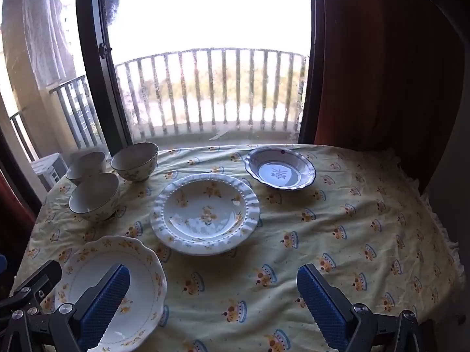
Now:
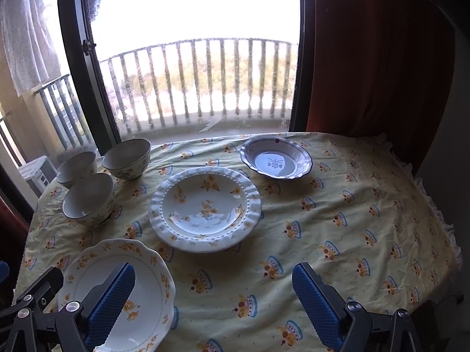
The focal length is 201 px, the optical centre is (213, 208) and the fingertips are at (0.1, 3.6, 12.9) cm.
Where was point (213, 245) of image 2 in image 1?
[208, 248]
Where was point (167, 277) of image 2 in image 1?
[161, 276]
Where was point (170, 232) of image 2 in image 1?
[168, 234]
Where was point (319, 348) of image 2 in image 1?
out of view
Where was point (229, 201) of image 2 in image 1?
[229, 207]
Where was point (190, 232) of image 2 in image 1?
[187, 234]
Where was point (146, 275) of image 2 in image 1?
[141, 273]
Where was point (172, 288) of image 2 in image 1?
[164, 286]
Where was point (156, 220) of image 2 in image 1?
[157, 221]
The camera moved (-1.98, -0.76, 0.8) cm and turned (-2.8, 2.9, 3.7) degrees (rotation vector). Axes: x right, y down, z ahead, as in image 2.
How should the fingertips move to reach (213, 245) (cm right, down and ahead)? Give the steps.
Same point in image 1: (208, 248)
Lens distortion: small
Without the rotation = (208, 248) rotated by (2.8, -2.9, -3.7) degrees = (200, 239)
Shift in x = 200 - 213 = -13 px
Pixels from centre = 200 - 213 = -13 px
Depth = (focal length × move right - pixels from centre × move ahead) / shift = (201 × (-1.98) - (-13) × 0.8) / (-13) = (-397.98 - (-10.4)) / (-13) = -387.58 / (-13) = 29.8 cm
Right of the camera = (x - centre x) × depth / focal length = (213 - 213) × 29.8 / 201 = 0.0 cm
Down from the camera = (y - centre y) × depth / focal length = (245 - 208) × 29.8 / 201 = 5.5 cm
From the fingertips = (right, down, depth) - fingertips = (0.0, 5.5, 29.8) - (0.1, 3.6, 12.9) = (-0.1, 1.9, 16.9) cm
Between the fingers? no
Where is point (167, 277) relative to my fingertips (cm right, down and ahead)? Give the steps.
Same point in image 1: (161, 276)
Lens distortion: too large to triangulate
Depth by eye ≈ 27.1 cm
Right of the camera ≈ -6.5 cm
Down from the camera ≈ 9.9 cm
From the fingertips = (right, down, depth) - fingertips = (-6.5, 9.9, 27.1) - (0.1, 3.6, 12.9) = (-6.6, 6.3, 14.2) cm
Between the fingers? no
